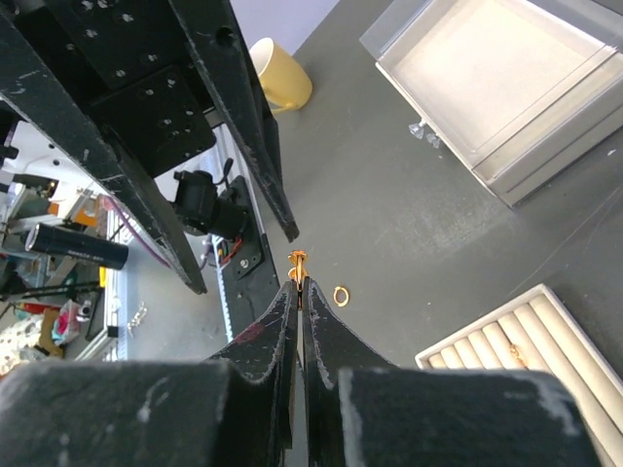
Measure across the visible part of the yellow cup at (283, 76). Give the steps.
Actual size ~ 11.6 cm
Edge pixels: (266, 38), (297, 108)
Size in pixels = sqrt((297 - 266)**2 + (108 - 38)**2) = 77 px
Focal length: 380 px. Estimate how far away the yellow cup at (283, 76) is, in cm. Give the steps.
Depth = focal length * actual size / size in pixels = 380 * 11.6 / 77 = 57.2 cm
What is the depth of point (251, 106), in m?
0.149
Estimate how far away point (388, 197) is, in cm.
47.7
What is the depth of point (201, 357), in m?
0.643
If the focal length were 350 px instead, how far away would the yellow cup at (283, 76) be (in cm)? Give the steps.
Depth = focal length * actual size / size in pixels = 350 * 11.6 / 77 = 52.7 cm
